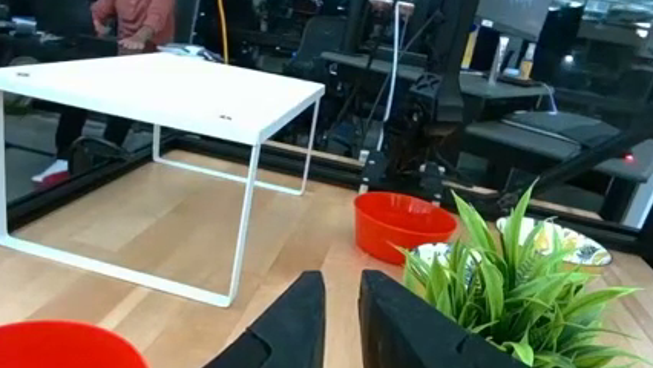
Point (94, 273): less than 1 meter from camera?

yes

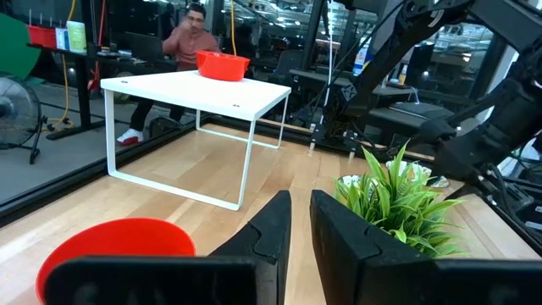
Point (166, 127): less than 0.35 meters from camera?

no

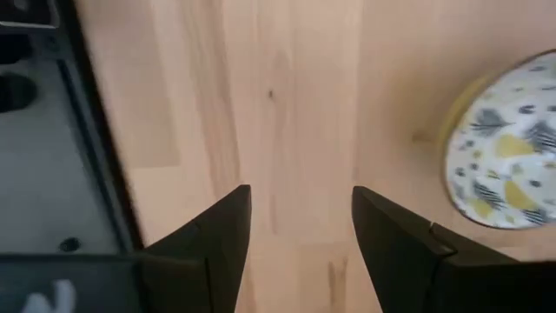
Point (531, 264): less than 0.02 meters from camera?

no

